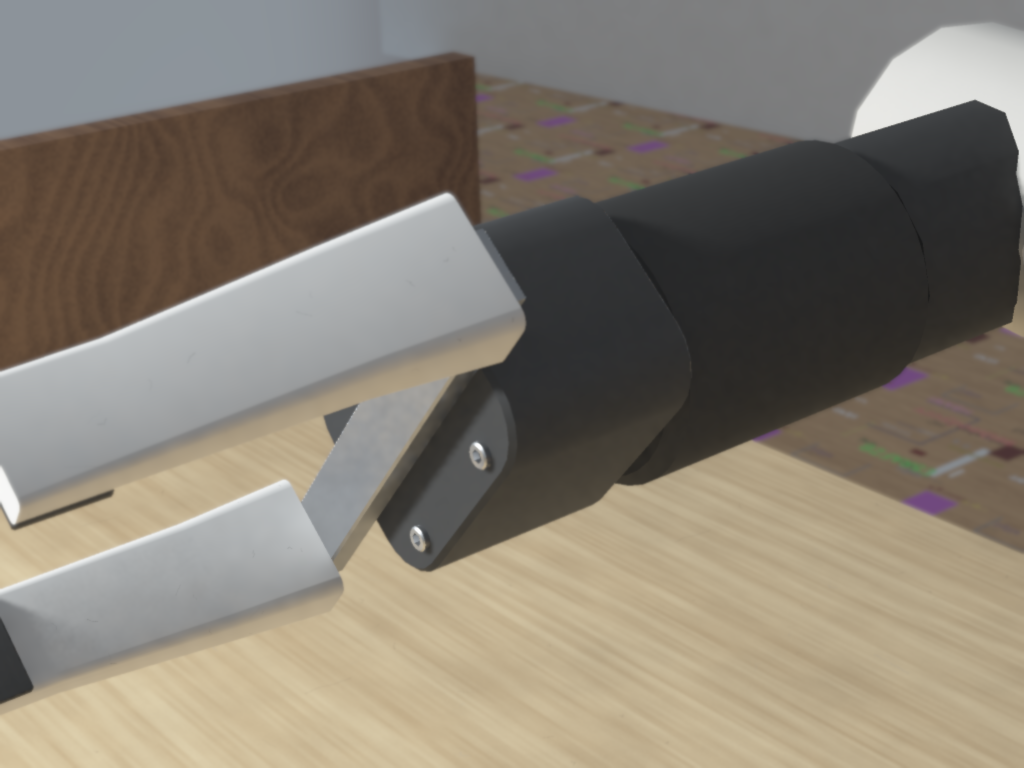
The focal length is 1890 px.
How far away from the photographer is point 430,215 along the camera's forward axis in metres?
0.30

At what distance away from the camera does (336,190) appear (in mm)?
1036

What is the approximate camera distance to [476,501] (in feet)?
1.11

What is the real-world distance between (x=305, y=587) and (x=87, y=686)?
0.40 meters

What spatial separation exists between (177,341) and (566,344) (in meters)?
0.08

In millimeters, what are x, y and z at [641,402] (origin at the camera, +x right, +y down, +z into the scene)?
(23, 3, 340)

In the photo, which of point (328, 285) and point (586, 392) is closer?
point (328, 285)

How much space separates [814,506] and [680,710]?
18.9cm

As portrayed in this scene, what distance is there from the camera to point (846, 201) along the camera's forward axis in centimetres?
38.1

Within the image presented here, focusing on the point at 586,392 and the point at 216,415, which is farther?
the point at 586,392

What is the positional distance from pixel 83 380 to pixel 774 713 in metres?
0.48

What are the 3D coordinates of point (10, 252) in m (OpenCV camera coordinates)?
(-0.245, -0.064, 0.926)

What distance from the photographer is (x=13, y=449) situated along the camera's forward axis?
268mm

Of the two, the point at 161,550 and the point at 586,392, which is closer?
the point at 586,392

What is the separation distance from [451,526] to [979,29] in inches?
7.98

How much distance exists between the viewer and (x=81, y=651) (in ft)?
1.15

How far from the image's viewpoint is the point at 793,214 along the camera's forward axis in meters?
0.37

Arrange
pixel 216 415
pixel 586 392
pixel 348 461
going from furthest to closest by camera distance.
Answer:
pixel 348 461 → pixel 586 392 → pixel 216 415

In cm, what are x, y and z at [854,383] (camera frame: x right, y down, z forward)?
(7.0, 0.0, 38.9)

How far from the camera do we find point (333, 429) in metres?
0.38

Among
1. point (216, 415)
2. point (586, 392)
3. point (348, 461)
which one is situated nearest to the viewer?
point (216, 415)

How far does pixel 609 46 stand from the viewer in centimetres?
463.4

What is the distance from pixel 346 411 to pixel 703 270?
0.07 metres
